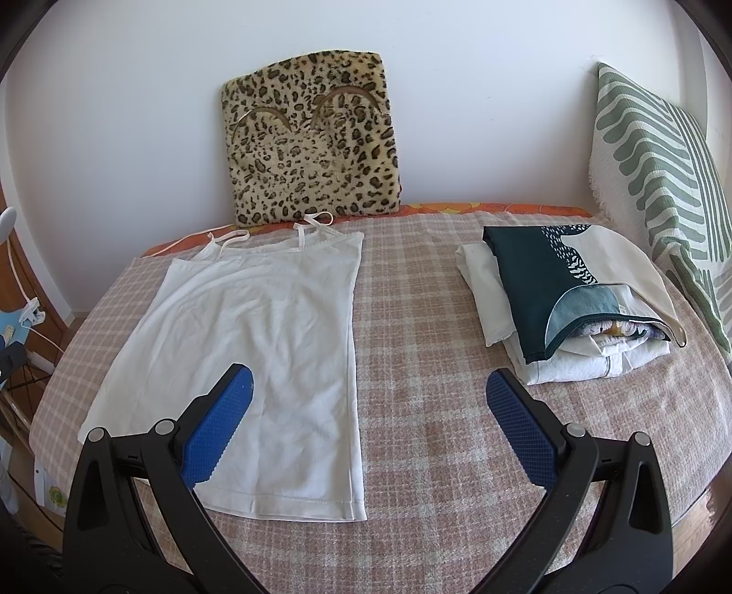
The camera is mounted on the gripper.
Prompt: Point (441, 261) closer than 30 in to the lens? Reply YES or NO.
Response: YES

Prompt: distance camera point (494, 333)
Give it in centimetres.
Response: ~25.1 cm

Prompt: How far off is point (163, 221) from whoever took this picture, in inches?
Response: ~26.4 in

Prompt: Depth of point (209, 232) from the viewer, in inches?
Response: ~23.8 in

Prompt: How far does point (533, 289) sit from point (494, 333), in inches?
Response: ~2.4 in

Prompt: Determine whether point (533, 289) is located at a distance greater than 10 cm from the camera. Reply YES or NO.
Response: YES

